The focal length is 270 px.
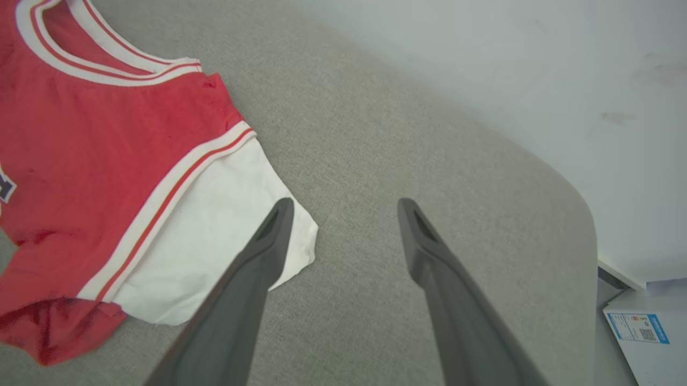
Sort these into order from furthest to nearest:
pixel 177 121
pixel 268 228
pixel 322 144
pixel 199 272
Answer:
pixel 322 144, pixel 177 121, pixel 199 272, pixel 268 228

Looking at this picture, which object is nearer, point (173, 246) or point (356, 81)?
point (173, 246)

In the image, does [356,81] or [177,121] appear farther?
[356,81]

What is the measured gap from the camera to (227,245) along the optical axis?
0.194 metres

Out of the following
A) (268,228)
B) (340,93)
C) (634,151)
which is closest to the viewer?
(268,228)

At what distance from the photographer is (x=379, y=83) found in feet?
1.093

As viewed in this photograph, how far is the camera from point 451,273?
7.4 cm

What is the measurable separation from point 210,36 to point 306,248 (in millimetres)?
261

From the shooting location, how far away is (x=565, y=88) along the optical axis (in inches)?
16.78

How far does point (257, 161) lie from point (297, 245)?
0.263ft

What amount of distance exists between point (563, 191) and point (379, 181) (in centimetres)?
28.5

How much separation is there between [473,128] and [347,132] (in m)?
0.185

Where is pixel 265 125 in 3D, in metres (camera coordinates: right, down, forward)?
(-0.074, -0.064, 0.257)

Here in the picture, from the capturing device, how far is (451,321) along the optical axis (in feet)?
0.211

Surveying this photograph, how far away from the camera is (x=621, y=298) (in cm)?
73.0

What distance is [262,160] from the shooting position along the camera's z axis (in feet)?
0.752

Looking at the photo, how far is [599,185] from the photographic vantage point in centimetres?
52.4

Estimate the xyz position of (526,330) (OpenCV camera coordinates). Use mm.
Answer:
(178, 136, 245)

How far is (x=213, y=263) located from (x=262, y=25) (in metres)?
0.292

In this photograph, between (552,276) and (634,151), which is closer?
(552,276)

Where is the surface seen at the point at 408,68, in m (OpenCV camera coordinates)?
(0.137, -0.248, 0.533)

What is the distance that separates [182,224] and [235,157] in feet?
0.217

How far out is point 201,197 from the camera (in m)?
0.199
